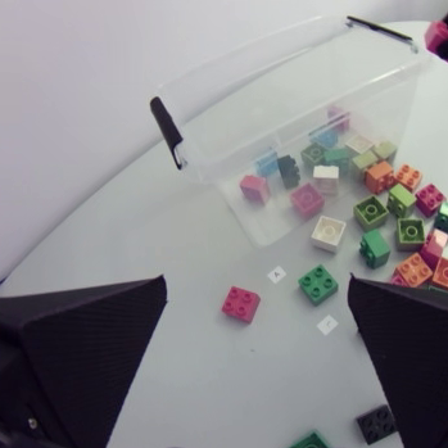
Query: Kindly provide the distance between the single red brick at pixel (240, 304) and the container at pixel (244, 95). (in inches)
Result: 10.4 inches.
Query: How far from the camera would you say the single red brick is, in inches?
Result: 11.9 inches.
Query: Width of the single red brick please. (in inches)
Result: 1.5 inches.
